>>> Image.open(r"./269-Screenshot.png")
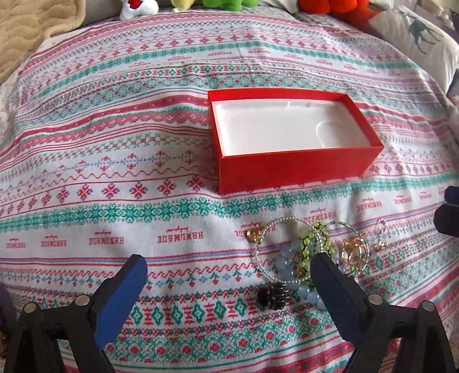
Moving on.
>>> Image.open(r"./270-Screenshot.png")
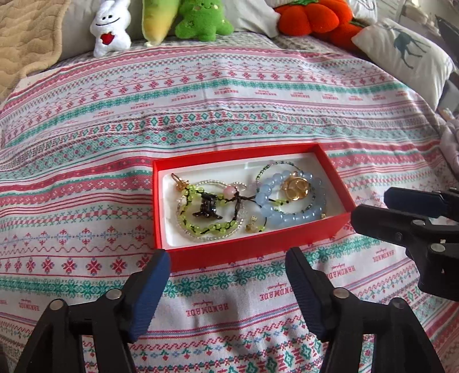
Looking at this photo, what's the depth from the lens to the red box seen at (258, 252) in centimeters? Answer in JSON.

{"value_cm": 19.1}

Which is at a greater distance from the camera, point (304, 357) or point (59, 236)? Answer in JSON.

{"value": "point (59, 236)"}

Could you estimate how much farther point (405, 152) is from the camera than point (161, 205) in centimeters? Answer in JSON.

{"value_cm": 12.8}

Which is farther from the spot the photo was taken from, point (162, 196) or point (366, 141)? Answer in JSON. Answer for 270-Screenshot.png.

{"value": "point (366, 141)"}

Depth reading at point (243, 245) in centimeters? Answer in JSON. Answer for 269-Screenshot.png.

{"value_cm": 18.8}

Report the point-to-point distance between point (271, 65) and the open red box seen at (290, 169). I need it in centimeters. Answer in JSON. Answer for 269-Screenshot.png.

{"value_cm": 23.0}

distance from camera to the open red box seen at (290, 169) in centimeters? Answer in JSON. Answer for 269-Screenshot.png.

{"value_cm": 19.1}

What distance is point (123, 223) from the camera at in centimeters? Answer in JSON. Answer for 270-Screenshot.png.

{"value_cm": 19.6}

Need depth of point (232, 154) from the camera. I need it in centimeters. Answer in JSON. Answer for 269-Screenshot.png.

{"value_cm": 18.7}

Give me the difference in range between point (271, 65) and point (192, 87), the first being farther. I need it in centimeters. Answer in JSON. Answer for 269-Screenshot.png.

{"value_cm": 5.0}

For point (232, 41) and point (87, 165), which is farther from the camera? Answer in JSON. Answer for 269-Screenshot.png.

{"value": "point (232, 41)"}

